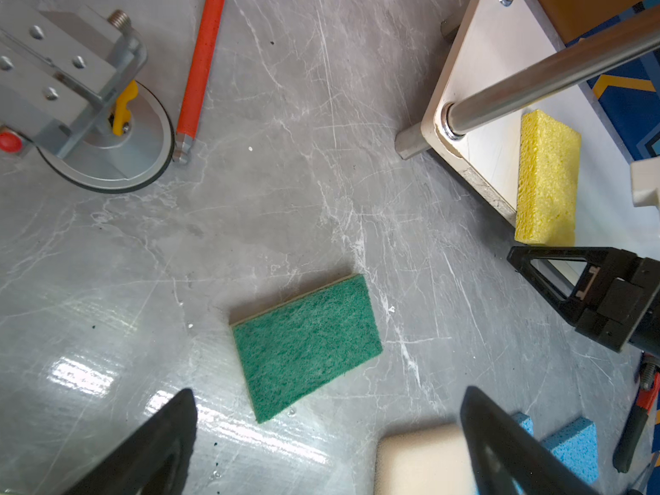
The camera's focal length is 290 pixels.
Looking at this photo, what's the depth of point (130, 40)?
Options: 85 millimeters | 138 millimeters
138 millimeters
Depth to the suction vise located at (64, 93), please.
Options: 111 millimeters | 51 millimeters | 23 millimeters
111 millimeters
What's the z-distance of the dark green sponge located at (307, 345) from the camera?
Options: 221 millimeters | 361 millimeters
221 millimeters
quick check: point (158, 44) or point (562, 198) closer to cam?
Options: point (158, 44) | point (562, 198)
point (158, 44)
